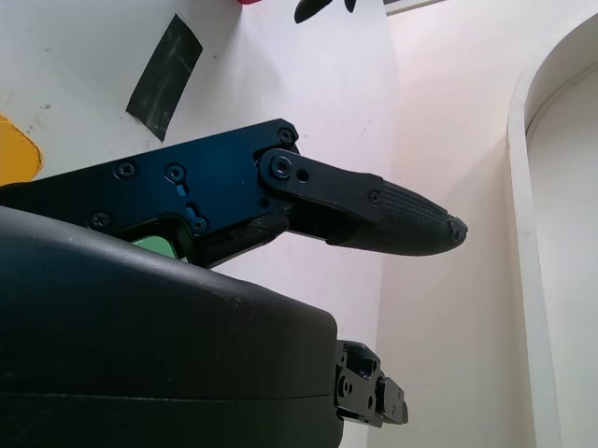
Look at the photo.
### How far away does pixel column 239, row 189 sit from the point where this was shot? Measure in centimetres.
The camera is 8.8cm from pixel column 239, row 189.

### Which one is closer up, pixel column 194, row 170 or pixel column 494, row 215?
Pretty sure it's pixel column 194, row 170.

### How far do you reckon pixel column 468, row 214 is from pixel column 422, row 357? Measure in centimetres.
~32.8cm

### distance from camera to pixel column 391, row 104? Measure in centimetres.
Maybe 76.2cm.

### Depth estimate for pixel column 422, row 357, please. Measure in centimetres.
72.7cm or so.

### Say the depth of pixel column 468, row 214. Measure in centimetres.
The depth is 81.4cm.

### Pixel column 6, row 139 closer than 20cm to the lens? Return a boolean.
True

